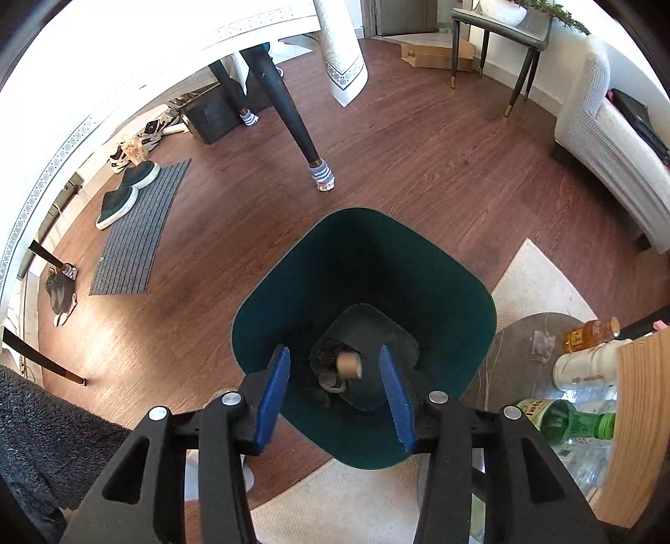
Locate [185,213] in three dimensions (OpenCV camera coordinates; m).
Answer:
(-0.482, -0.223, 0.708)

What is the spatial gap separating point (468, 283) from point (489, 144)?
779mm

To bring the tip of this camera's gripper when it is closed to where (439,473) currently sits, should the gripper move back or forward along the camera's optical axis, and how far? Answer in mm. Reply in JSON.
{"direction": "back", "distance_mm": 84}

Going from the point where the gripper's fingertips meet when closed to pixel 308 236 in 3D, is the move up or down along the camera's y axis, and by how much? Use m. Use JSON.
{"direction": "up", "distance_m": 0.085}

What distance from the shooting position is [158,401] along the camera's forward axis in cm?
48.9

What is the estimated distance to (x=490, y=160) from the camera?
659 millimetres

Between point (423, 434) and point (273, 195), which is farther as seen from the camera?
point (273, 195)

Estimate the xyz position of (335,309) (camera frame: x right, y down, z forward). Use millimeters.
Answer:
(2, 53, 488)

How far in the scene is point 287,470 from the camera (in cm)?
41.2

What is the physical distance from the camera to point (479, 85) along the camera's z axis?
88.5 cm

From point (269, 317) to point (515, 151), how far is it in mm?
974

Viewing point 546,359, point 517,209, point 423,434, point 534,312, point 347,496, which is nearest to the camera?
point 423,434

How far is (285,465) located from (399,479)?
0.230 metres

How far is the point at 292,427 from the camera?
17.74 inches

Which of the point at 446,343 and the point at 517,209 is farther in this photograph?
the point at 517,209

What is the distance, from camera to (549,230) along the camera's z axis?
0.543m

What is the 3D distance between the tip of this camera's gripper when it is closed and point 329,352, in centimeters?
37.0

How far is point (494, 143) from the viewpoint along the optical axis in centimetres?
69.2

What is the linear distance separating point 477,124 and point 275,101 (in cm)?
78.6

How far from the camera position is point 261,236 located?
628mm

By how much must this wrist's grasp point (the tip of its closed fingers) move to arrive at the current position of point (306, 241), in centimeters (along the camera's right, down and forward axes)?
(-3.2, -8.1, 14.5)

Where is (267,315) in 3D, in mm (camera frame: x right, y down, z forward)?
(-80, 39, 296)

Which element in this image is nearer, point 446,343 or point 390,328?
point 446,343

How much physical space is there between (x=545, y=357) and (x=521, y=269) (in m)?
0.274

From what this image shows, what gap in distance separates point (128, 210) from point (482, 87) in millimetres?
1768

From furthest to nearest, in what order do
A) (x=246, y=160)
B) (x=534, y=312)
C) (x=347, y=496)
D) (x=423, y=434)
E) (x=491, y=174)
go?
1. (x=246, y=160)
2. (x=491, y=174)
3. (x=534, y=312)
4. (x=347, y=496)
5. (x=423, y=434)

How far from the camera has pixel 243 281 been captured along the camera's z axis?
0.585 m
